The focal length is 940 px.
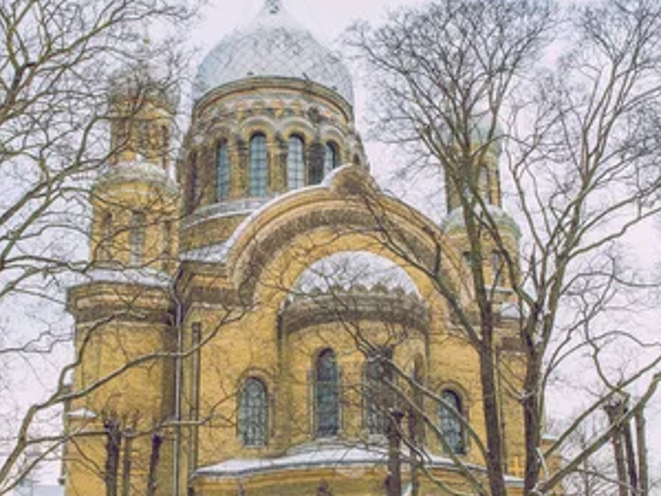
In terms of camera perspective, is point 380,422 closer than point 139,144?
No

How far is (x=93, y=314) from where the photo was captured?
23926 mm

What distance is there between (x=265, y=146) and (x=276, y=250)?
222 inches

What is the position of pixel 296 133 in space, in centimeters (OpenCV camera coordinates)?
(-112, -368, 3072)

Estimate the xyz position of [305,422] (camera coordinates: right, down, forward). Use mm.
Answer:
(-646, 4403, 23629)

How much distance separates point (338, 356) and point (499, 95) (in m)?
9.60

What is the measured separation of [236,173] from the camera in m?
30.2

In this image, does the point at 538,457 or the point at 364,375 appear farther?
the point at 364,375

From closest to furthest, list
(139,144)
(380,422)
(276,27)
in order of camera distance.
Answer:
(139,144) < (380,422) < (276,27)

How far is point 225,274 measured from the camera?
24.8 meters

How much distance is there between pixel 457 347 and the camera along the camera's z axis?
26.3 meters

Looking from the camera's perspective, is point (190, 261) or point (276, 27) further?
point (276, 27)

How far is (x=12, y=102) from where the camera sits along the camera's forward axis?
1182 centimetres

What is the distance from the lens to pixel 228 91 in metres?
31.5

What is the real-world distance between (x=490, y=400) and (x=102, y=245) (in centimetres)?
641

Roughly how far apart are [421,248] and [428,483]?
7779 millimetres

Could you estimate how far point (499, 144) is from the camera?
30.3m

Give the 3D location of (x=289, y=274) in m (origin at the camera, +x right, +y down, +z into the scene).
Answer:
(-1.13, 0.74, 26.00)

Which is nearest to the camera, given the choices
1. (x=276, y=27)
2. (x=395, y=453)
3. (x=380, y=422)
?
(x=395, y=453)

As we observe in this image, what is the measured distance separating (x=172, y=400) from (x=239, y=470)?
11.4 ft

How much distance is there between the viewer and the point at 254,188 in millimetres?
30130

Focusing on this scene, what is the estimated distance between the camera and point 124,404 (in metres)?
24.3

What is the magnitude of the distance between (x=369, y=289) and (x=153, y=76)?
36.7 ft
